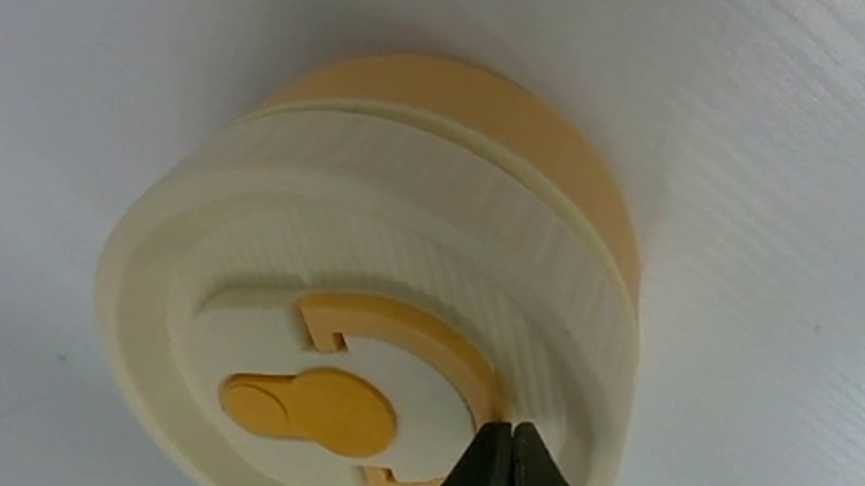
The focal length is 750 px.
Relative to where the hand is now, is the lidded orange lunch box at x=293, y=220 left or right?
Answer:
left
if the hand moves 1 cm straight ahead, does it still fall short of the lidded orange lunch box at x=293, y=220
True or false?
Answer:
True.
